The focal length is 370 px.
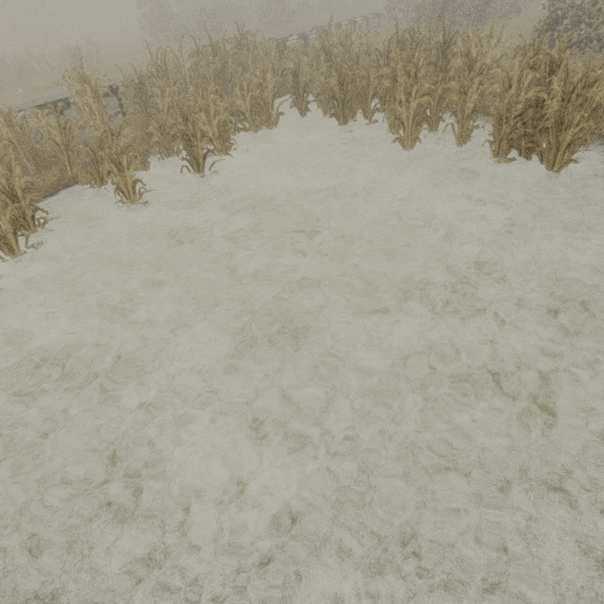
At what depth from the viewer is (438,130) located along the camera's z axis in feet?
30.4

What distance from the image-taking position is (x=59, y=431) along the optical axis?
3976 millimetres

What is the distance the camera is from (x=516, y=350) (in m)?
4.47

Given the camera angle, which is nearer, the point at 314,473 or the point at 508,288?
the point at 314,473

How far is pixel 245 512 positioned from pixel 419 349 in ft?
8.61

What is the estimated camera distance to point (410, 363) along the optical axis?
4446 mm

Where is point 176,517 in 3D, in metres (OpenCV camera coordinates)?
(-1.12, 1.89, 3.28)

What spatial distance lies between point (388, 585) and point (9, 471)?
3690 mm

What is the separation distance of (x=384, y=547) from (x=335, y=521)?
412 mm

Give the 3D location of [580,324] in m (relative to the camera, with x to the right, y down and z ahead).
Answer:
(3.22, 0.25, 4.62)

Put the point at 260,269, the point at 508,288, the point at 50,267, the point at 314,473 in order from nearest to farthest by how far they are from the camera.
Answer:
the point at 314,473 < the point at 508,288 < the point at 260,269 < the point at 50,267

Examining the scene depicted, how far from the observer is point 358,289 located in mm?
5526

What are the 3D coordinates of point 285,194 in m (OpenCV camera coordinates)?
(-0.39, -2.34, 8.05)

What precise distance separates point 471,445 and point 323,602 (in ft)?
6.12

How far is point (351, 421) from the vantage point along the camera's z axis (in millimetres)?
3912

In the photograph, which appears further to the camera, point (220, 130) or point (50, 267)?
point (220, 130)

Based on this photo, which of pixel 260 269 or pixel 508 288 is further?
pixel 260 269

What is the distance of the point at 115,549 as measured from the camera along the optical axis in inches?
122

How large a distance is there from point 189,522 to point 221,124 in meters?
8.15

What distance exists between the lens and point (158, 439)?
3.85 metres

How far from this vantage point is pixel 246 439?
3.81 meters

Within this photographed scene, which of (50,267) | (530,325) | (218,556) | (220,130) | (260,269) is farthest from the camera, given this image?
(220,130)

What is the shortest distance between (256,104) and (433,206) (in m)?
5.85
